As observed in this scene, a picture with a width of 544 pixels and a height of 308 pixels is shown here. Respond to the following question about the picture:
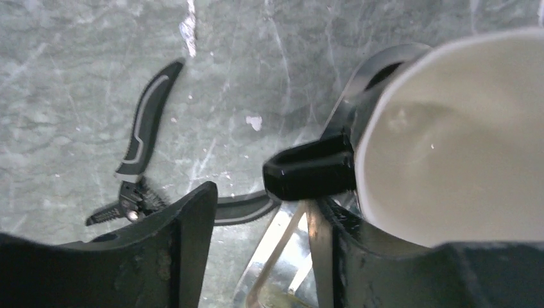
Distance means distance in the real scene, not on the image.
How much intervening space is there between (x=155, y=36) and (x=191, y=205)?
0.497 ft

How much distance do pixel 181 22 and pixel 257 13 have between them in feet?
0.181

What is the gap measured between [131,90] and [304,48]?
13.4 centimetres

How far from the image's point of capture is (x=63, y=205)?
9.64 inches

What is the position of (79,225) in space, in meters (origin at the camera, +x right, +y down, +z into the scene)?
(-0.173, 0.063, 0.248)

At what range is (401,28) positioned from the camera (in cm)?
17.9

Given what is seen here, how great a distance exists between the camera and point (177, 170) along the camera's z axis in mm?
223

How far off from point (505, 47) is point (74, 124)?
0.272 metres

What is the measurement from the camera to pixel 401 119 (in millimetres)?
177

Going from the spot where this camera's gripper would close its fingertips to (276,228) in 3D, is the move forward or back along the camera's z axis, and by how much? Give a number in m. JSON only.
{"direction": "forward", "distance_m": 0.066}

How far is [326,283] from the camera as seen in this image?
0.094 metres

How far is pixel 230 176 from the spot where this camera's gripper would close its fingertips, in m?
0.074

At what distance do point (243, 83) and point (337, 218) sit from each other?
0.136 m

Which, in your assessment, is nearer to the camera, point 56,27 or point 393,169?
point 393,169

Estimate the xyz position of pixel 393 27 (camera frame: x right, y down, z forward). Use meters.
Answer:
(0.080, -0.084, 0.180)

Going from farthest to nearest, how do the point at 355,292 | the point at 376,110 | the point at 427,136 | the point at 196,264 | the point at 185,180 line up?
the point at 185,180 → the point at 427,136 → the point at 196,264 → the point at 376,110 → the point at 355,292

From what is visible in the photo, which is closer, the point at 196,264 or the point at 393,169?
the point at 196,264

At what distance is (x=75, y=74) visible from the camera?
0.705 ft

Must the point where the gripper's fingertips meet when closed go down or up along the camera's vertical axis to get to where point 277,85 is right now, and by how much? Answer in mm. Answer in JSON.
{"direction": "up", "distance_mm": 68}

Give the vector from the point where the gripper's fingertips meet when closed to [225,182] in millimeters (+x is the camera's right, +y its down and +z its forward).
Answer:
(-30, 4, 71)

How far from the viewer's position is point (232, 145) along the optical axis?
0.697ft

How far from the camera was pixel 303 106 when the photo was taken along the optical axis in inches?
7.83

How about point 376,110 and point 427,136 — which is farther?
point 427,136

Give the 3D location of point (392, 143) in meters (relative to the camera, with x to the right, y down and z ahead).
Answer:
(0.080, -0.008, 0.182)

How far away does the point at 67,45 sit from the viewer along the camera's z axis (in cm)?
21.0

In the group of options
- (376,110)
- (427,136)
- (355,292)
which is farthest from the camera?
(427,136)
